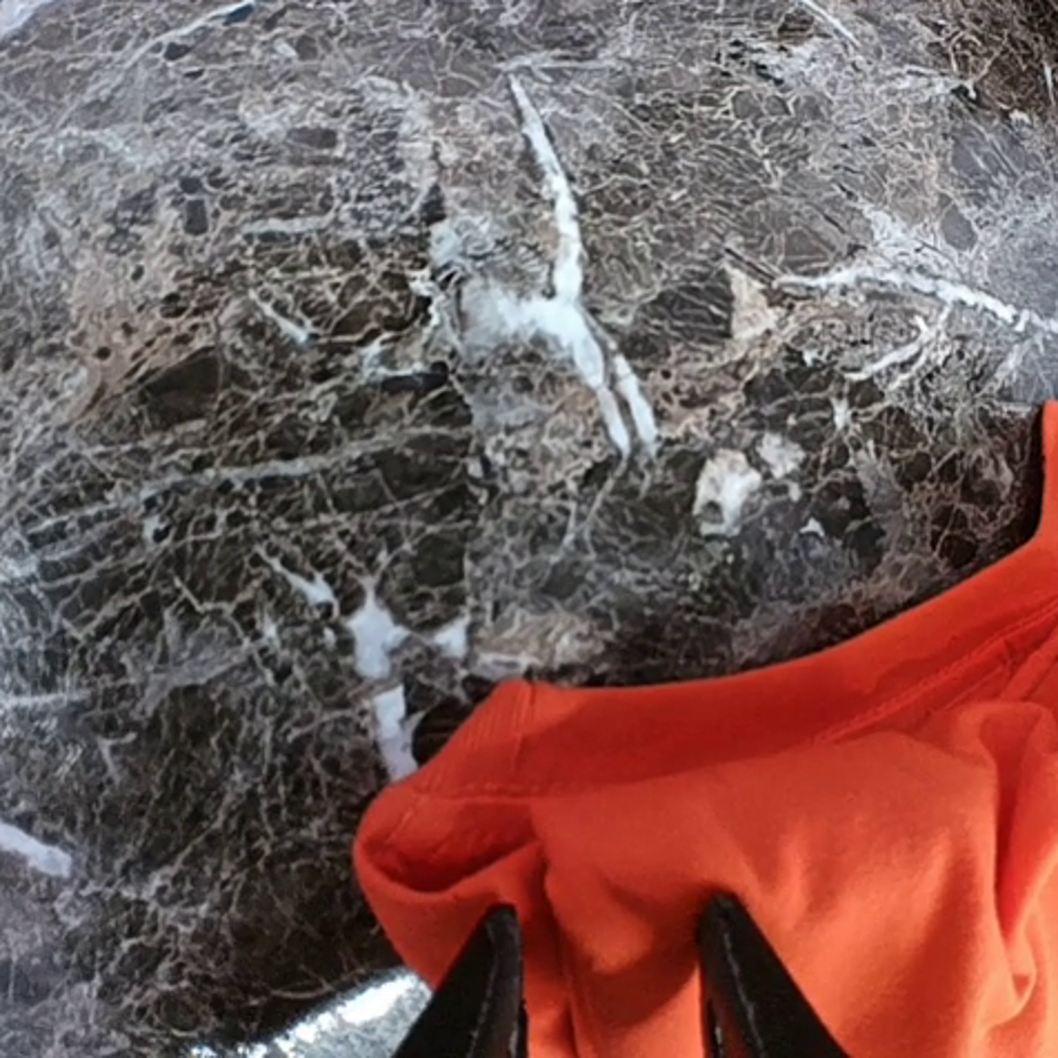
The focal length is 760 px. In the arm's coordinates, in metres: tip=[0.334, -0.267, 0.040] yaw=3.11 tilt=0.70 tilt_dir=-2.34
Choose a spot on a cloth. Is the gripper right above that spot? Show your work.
Cloth: at (943, 807)
Spot straight below the gripper: (614, 931)
Error right in the picture ≈ 0.042 m
Error up in the picture ≈ 0.014 m
Picture right, in the arm's axes = (cos(yaw), sin(yaw)) = (cos(3.11), sin(3.11)) = (-1.000, 0.032)
Picture up, in the arm's axes = (-sin(yaw), cos(yaw)) = (-0.032, -1.000)
Move = error right × picture right + error up × picture up = 0.042 × (-1.000, 0.032) + 0.014 × (-0.032, -1.000) = (-0.042, -0.013) m
Target = tip + move = (0.334, -0.267) + (-0.042, -0.013) = (0.292, -0.280) m
Distance to move = √((-0.042)² + (-0.013)²) = 0.044 m
Lined up (within 0.02 m)? 0.044 ≥ 0.02, so no
